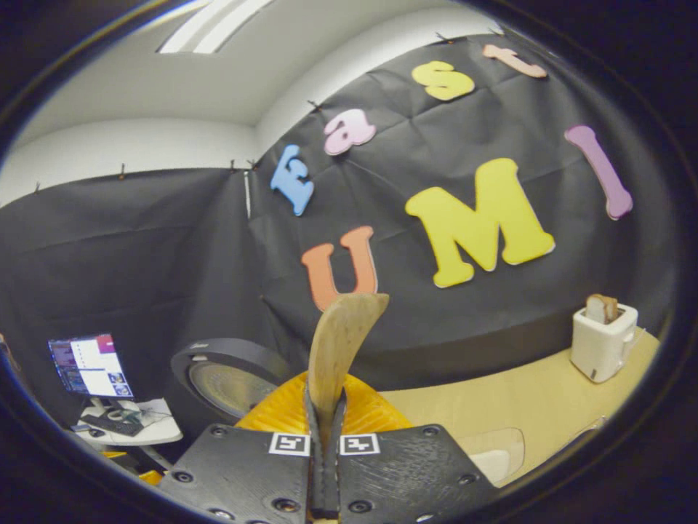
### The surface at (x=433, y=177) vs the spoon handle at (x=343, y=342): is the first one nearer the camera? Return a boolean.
false

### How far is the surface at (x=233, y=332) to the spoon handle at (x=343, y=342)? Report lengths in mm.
Somewhere around 1002 millimetres.

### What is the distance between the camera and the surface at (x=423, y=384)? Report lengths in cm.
About 64.7 centimetres from the camera.

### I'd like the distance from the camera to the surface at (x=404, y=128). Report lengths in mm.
The surface at (x=404, y=128) sits about 663 millimetres away.

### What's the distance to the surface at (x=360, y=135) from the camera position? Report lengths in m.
Close to 0.775 metres.

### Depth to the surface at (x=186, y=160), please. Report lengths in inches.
55.5 inches, roughly.

